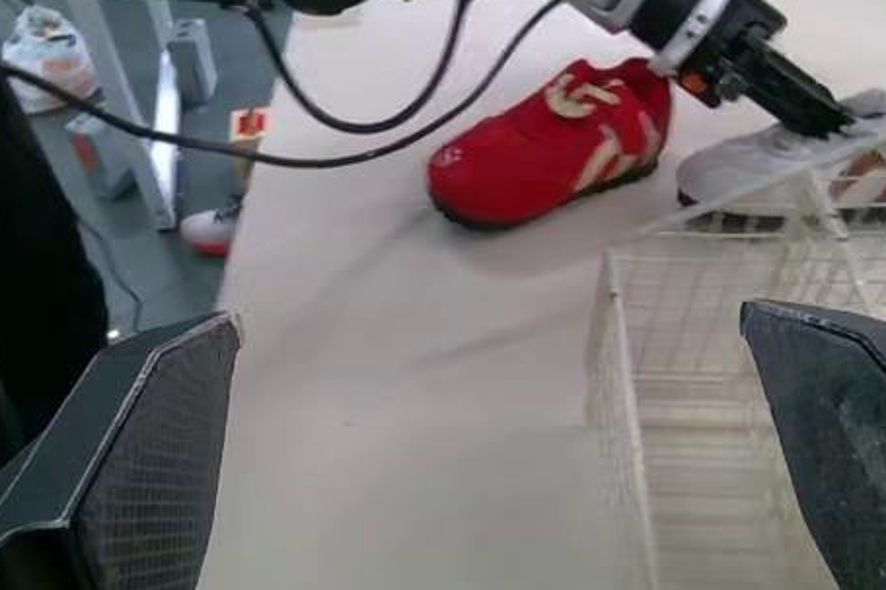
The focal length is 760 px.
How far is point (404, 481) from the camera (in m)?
0.333
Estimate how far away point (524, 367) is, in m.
0.374
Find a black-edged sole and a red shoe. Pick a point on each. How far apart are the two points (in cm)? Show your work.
Black-edged sole: pixel (456, 219), depth ~ 42.8 cm
Red shoe: pixel (587, 135), depth ~ 41.9 cm
Gap across the image ~ 8.5 cm
Depth gap = 42.8 - 41.9 = 0.9 cm
Distance = sqrt(gap across the image**2 + depth gap**2) = sqrt(8.5**2 + 0.9**2) = 8.5 cm
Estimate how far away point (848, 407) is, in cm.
7.7
